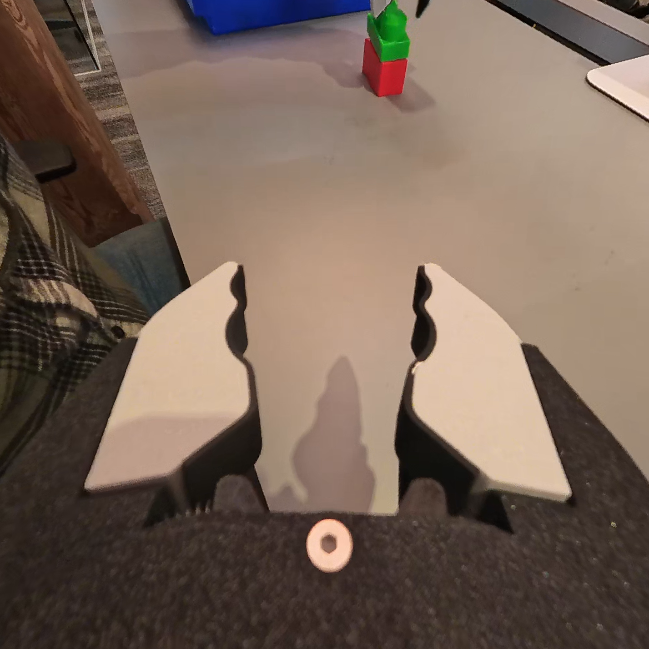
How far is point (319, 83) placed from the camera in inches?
16.69

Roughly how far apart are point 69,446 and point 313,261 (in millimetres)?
242

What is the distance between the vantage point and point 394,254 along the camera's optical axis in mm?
299

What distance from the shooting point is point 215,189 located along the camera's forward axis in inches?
13.17

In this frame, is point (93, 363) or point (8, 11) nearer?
point (93, 363)

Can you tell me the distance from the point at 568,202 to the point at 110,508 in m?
0.400

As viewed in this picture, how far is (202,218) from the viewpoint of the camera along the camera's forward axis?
318 mm

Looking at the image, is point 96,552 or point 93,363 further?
point 93,363

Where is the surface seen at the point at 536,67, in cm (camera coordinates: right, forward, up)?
(28.1, 44.4, 34.0)

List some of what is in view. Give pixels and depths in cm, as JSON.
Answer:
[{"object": "green block", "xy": [390, 32], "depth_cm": 35.5}, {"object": "red block", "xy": [385, 72], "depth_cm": 38.9}, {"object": "table", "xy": [487, 233], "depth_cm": 30.9}]

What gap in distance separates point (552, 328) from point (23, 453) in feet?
0.972

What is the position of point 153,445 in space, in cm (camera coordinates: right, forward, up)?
(-3.0, 6.8, -2.1)

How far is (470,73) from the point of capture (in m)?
0.436

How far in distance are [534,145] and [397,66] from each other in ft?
0.573

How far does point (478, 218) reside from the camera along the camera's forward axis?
317mm

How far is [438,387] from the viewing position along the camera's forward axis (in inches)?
3.10

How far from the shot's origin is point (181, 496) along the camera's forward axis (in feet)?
0.218

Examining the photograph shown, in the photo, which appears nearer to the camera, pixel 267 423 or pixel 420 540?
pixel 420 540
